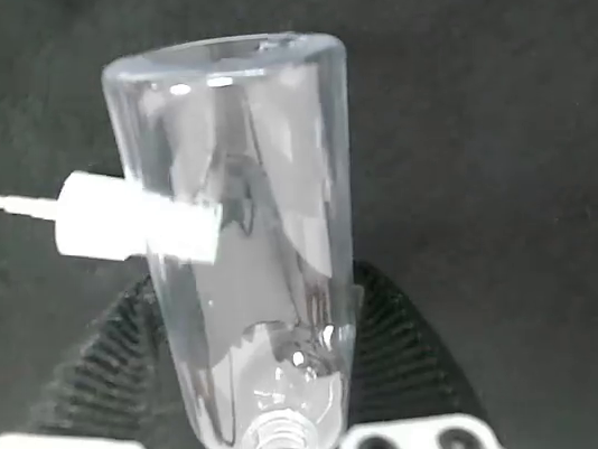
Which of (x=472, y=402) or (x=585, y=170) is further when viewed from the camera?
(x=585, y=170)

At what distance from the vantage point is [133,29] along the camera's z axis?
12.3 cm

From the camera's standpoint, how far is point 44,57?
0.412ft

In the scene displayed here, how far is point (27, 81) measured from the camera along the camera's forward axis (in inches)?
5.05

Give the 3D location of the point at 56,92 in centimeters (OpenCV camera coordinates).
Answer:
(-6.3, -3.4, 13.0)

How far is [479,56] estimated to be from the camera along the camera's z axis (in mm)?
126

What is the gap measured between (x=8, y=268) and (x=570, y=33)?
17.0cm

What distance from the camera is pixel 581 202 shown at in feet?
0.47

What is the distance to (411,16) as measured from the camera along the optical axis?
121 millimetres

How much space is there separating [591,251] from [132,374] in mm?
130

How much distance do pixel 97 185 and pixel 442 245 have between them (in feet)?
0.32

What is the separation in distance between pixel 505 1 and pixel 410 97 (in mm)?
30

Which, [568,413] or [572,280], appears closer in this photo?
[572,280]

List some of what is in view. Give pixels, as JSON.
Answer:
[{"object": "clear plastic bottle", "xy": [264, 119]}]

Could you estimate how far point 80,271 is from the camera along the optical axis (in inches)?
6.20

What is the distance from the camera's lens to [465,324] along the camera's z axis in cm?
16.5

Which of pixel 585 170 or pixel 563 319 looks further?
pixel 563 319

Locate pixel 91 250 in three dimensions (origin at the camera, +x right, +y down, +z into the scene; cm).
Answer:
(-5.7, 0.7, 13.9)
